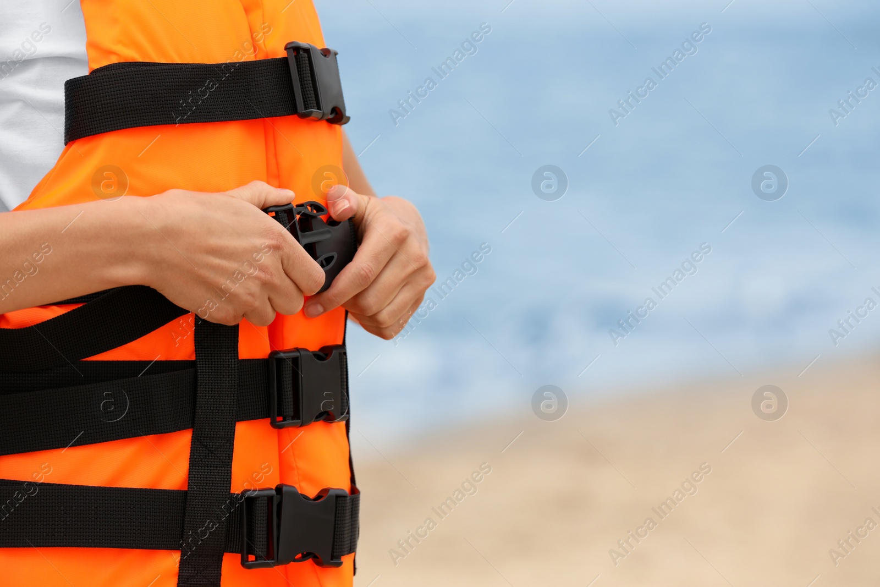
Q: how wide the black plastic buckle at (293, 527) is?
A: About 2.0 in.
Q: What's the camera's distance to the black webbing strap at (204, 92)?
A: About 26.9 in.
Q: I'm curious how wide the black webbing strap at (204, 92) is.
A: About 1.5 in.
